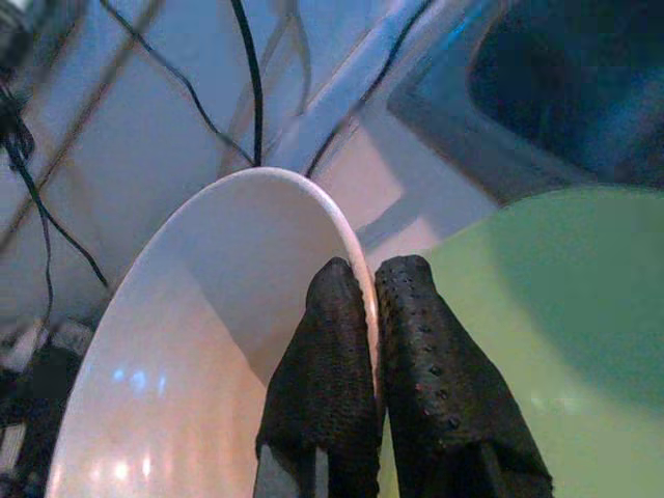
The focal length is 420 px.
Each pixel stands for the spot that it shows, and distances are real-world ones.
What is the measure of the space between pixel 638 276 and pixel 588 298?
0.016 meters

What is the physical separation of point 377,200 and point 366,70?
18.6 cm

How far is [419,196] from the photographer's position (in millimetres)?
262

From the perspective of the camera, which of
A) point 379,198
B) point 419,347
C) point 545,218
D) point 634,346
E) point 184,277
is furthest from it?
point 379,198

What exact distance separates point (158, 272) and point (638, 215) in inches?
7.15

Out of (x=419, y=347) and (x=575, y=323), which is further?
(x=575, y=323)

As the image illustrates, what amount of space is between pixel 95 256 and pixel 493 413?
1.670 feet

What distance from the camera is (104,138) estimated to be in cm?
39.9

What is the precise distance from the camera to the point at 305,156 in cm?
44.3

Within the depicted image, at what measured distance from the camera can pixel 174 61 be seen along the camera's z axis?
0.373 meters

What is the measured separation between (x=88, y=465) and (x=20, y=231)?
1.246 feet

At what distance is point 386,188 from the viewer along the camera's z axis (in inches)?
11.81

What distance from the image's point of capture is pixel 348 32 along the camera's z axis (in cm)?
40.8

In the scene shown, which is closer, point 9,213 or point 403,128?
point 403,128

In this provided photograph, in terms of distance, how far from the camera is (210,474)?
0.172 meters

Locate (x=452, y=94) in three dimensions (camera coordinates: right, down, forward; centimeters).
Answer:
(8.6, -11.3, 30.3)

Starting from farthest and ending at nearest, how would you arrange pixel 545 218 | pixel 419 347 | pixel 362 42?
pixel 362 42, pixel 545 218, pixel 419 347

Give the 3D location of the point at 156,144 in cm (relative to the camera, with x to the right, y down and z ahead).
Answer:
(-17.6, -10.4, 41.2)

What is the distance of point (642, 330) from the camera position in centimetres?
11.9

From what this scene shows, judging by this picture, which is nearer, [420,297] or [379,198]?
[420,297]

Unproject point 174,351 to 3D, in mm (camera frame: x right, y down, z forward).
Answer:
(-72, 46, 188)

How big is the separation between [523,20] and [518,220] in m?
0.237

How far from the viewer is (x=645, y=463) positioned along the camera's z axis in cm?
10.5
